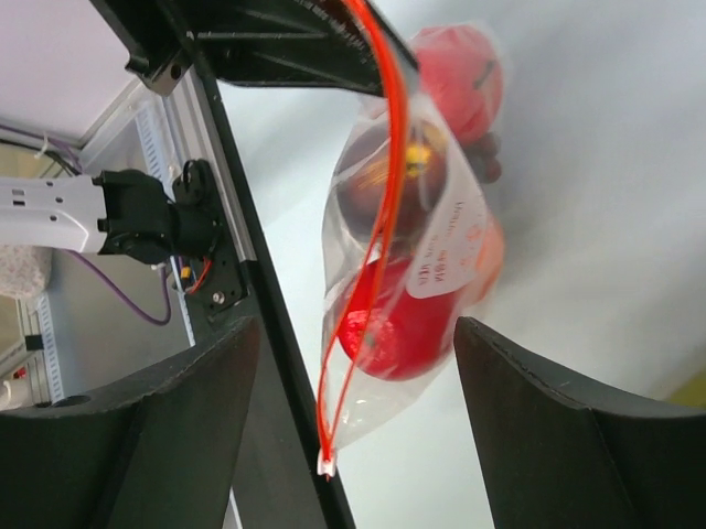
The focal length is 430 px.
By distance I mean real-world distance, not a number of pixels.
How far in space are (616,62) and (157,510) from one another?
412 mm

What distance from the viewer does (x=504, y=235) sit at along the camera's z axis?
37.2cm

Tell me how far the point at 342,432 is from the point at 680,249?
27.7cm

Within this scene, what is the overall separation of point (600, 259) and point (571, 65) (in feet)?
0.531

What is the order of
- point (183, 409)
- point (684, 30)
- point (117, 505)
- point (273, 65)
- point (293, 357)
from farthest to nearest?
1. point (293, 357)
2. point (684, 30)
3. point (273, 65)
4. point (183, 409)
5. point (117, 505)

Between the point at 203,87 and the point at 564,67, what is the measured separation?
0.439m

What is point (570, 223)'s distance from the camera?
346 millimetres

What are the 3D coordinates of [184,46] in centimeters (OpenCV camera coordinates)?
(-6.6, -8.9, 17.9)

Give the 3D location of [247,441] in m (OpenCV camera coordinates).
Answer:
(-0.113, 0.204, 0.498)

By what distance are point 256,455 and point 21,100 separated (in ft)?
2.006

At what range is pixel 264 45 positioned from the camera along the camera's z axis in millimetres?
179

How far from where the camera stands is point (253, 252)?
0.515 meters

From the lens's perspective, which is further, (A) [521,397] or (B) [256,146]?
(B) [256,146]

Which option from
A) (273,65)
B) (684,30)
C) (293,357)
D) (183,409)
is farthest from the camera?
(293,357)

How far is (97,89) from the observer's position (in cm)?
67.0

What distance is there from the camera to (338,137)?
46.2cm

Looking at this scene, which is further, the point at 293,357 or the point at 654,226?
the point at 293,357

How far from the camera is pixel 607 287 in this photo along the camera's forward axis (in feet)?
1.086

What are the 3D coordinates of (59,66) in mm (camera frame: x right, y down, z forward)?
(-413, -285, 632)

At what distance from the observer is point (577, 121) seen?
0.349 meters

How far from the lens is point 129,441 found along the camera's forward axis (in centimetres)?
7.1

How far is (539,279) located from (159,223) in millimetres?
370

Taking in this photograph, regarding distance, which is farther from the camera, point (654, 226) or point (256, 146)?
point (256, 146)
